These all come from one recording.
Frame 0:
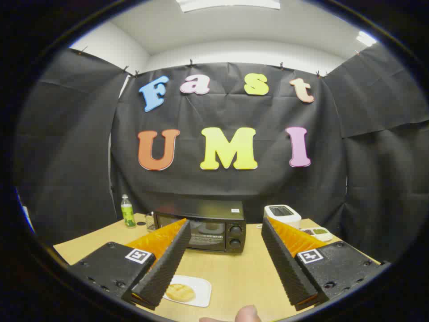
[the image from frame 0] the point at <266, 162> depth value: 861 mm
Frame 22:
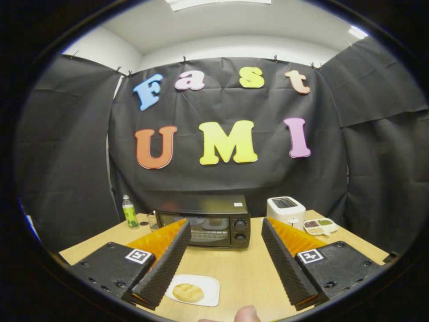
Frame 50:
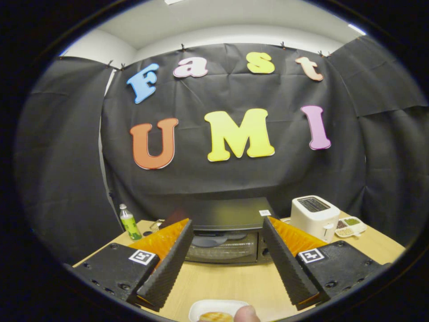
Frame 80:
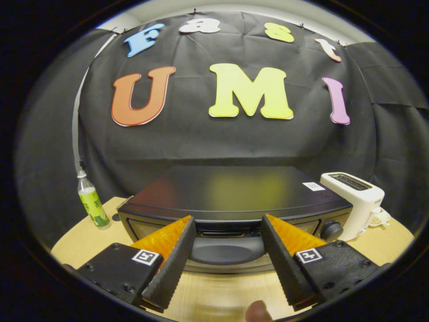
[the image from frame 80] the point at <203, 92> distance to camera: 516 mm
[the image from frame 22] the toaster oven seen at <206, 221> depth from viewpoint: 442 mm
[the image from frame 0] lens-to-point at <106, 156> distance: 863 mm
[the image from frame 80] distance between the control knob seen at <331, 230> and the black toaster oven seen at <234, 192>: 160 mm
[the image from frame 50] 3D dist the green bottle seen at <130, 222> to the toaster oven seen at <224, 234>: 416 mm
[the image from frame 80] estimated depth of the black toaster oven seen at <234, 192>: 205 mm
